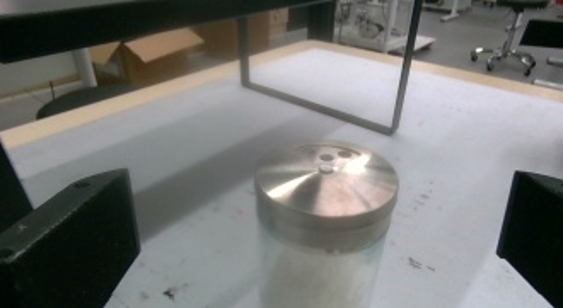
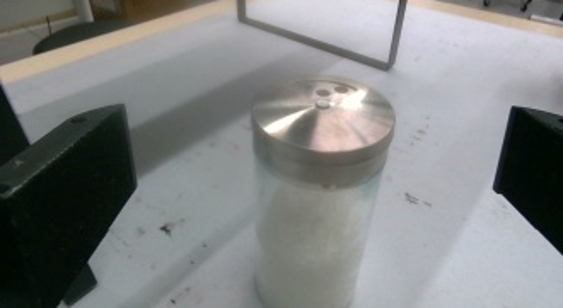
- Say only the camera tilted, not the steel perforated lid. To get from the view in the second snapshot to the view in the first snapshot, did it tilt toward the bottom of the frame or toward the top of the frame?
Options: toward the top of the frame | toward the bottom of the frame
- toward the top of the frame
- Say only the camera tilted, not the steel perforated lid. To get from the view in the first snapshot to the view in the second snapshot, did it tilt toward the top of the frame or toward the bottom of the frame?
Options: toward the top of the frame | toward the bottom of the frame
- toward the bottom of the frame
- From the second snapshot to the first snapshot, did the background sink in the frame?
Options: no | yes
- yes
